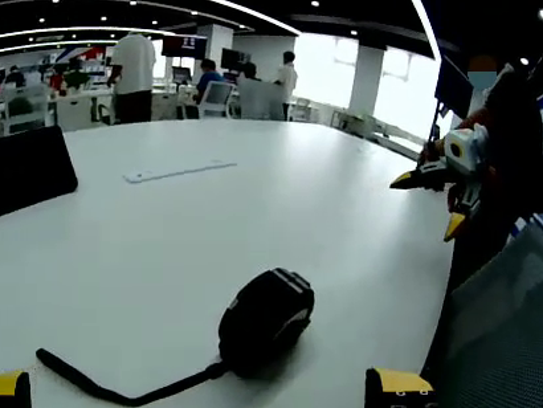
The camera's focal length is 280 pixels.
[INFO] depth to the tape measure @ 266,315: 197 mm.
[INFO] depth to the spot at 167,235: 379 mm.
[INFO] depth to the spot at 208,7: 4903 mm.
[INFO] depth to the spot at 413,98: 4777 mm.
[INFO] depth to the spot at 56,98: 2411 mm.
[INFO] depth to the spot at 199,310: 270 mm.
